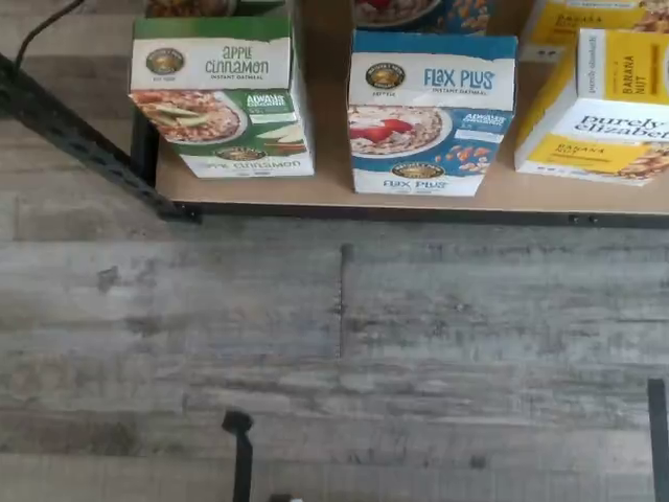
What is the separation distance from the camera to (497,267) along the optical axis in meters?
0.72

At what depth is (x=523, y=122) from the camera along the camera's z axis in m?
0.65

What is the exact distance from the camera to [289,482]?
0.71 metres

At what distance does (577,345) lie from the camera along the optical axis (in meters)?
0.71

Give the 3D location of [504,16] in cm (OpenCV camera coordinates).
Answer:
(17.7, -27.1, 70.0)

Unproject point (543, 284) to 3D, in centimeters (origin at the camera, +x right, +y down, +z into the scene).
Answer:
(22.7, 2.6, 71.9)

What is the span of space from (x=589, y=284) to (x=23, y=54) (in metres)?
0.71

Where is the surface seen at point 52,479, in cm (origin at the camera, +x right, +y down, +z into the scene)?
(-33.1, 24.7, 72.3)

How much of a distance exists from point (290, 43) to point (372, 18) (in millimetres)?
120

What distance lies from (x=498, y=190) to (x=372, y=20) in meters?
0.22

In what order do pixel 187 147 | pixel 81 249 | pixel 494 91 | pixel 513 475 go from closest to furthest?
pixel 494 91
pixel 187 147
pixel 513 475
pixel 81 249

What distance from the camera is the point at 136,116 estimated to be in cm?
64.3

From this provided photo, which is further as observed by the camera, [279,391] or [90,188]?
[90,188]

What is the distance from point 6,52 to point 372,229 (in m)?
0.52

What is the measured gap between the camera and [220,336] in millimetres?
734

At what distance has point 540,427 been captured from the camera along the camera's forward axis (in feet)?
2.28

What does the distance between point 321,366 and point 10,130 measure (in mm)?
486

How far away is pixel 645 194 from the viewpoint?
0.65 m

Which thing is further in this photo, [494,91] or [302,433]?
[302,433]

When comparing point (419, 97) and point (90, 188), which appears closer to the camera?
point (419, 97)

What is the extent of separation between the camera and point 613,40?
473 millimetres

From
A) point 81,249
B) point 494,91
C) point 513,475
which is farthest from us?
point 81,249

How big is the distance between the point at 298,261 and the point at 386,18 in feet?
0.96
